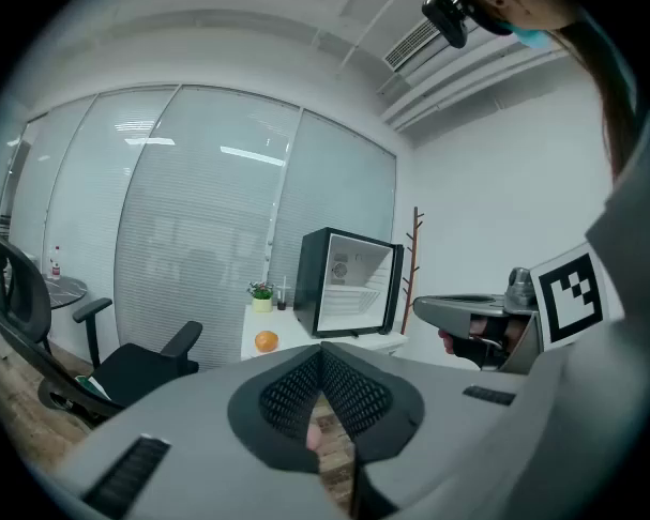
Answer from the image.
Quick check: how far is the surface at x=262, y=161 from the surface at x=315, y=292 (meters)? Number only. 0.98
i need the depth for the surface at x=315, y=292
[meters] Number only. 0.67
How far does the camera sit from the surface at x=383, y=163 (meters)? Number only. 1.44
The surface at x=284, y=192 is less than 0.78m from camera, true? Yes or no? No.
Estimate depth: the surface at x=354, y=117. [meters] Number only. 1.29
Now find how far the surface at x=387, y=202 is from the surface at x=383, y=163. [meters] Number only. 0.43
